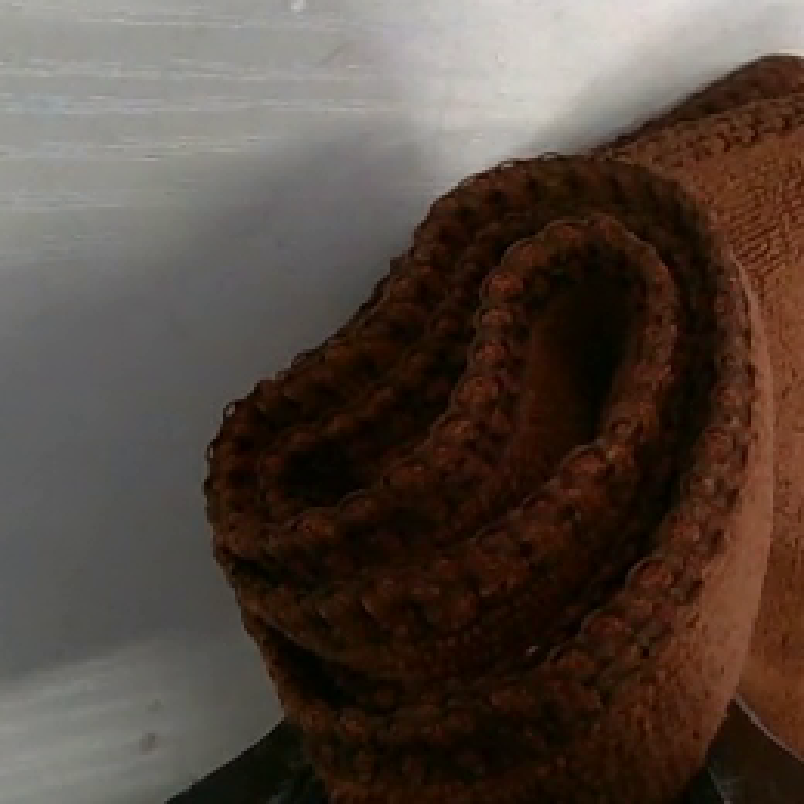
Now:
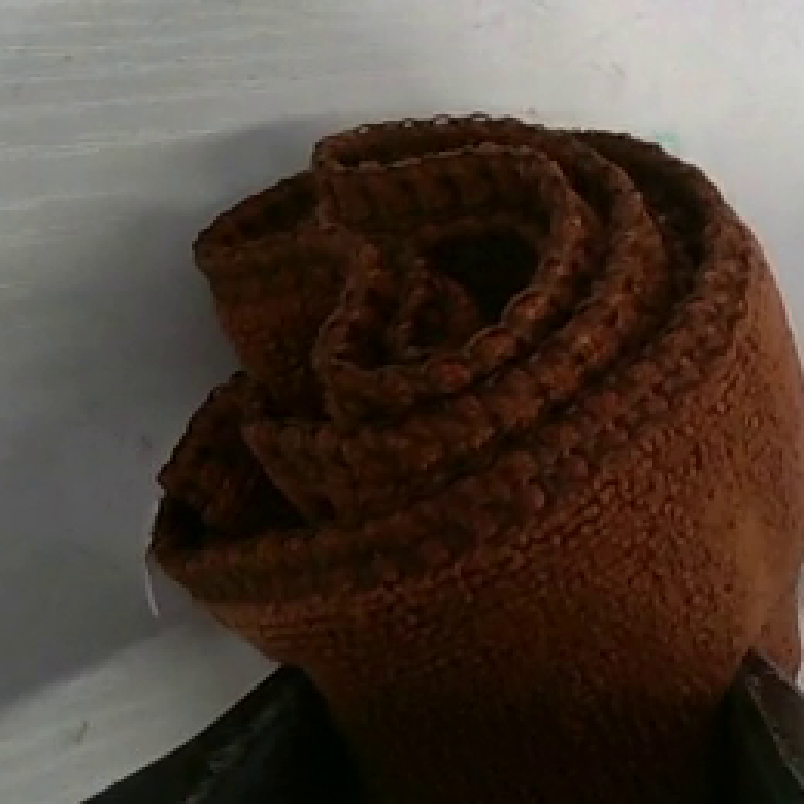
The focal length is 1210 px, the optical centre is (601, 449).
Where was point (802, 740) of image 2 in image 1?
on the gripper
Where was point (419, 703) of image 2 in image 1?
moved
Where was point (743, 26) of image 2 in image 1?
out of view
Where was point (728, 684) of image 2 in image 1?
on the gripper
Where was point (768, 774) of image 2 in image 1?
on the gripper
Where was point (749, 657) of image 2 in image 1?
on the gripper
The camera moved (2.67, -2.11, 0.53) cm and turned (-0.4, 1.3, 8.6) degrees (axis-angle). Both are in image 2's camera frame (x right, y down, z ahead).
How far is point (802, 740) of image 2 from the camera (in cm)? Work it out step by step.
Same point in image 1: it moves with the camera, so can't triangulate
Estimated depth ≈ 10.6 cm
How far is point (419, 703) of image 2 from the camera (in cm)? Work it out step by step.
Same point in image 1: it moved, so can't triangulate
Estimated depth ≈ 11.6 cm
